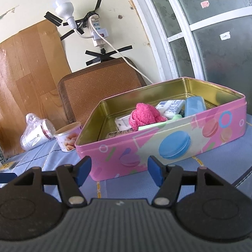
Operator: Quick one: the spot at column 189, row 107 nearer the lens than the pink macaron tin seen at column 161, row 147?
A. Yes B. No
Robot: B
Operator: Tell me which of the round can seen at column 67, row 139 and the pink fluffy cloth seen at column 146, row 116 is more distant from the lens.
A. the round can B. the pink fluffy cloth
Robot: A
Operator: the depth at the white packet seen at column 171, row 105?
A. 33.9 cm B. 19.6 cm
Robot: A
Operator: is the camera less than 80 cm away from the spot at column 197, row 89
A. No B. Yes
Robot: B
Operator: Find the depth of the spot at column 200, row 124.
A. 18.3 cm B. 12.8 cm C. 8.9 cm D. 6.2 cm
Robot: A
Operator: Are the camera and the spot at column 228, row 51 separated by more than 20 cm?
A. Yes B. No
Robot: A
